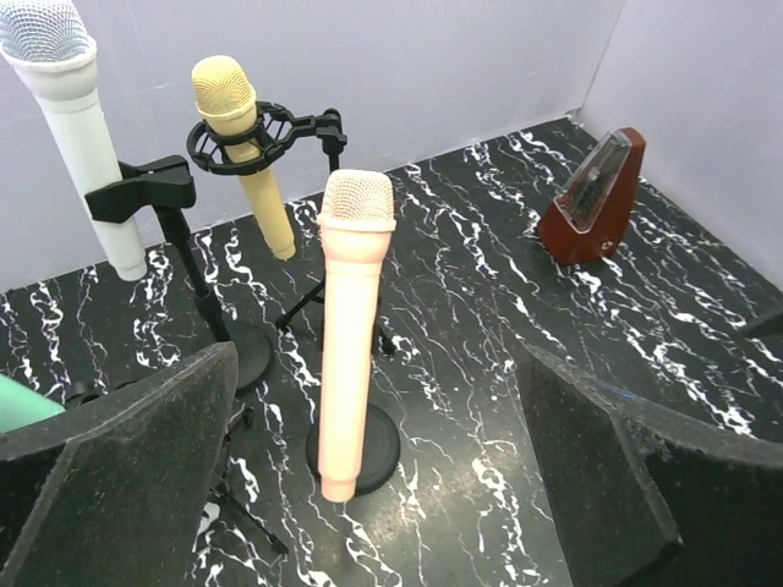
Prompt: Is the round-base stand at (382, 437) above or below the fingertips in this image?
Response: The round-base stand at (382, 437) appears below the fingertips in the image.

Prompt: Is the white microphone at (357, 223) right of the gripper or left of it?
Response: With respect to the fingers, the white microphone at (357, 223) is located on the left.

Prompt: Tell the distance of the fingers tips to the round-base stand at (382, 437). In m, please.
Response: Measured from the fingertips, the round-base stand at (382, 437) is 0.448 m away.

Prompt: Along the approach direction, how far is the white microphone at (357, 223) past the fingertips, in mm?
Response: The white microphone at (357, 223) lies ahead of the gripper tips, along the gripper axis, by 135 mm.

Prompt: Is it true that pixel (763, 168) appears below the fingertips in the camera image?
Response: No.

